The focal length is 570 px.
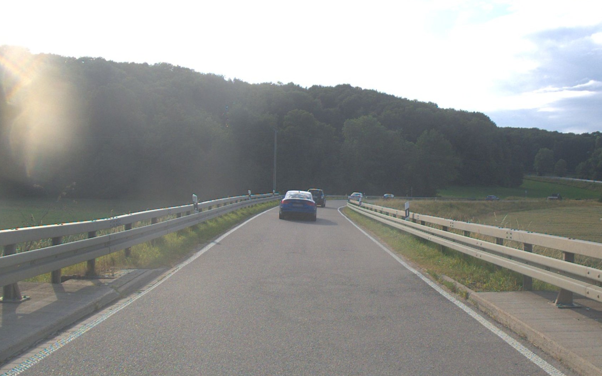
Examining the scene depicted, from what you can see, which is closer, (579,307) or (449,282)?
(579,307)

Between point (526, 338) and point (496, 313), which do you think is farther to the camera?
point (496, 313)

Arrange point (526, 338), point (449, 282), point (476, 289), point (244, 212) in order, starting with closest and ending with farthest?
point (526, 338) → point (476, 289) → point (449, 282) → point (244, 212)

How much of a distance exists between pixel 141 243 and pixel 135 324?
6750 mm

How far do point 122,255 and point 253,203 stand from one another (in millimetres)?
26171

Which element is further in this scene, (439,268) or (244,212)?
(244,212)

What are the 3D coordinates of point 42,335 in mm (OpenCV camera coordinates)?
(-2527, 1376, 5685)

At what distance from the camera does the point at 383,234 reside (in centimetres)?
1902

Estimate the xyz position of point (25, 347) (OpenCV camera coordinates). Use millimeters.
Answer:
(-2508, 1387, 5282)

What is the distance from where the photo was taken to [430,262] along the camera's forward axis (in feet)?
38.9

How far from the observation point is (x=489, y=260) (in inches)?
392

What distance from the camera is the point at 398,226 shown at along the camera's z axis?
64.5 feet

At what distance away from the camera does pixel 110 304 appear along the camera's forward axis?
7290 mm

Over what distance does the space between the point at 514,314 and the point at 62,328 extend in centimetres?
498

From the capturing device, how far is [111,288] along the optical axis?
25.6 ft

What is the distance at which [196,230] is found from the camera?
54.4 feet

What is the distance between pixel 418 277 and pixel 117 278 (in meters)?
5.04

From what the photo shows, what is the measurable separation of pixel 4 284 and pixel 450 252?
8.84 meters

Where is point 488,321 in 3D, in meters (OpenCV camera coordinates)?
(2.18, 1.47, 6.56)

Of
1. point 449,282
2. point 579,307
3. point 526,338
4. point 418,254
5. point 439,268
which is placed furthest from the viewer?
point 418,254

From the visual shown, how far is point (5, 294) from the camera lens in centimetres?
687

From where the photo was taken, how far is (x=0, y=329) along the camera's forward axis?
553 centimetres

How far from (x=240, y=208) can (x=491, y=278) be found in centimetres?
2064
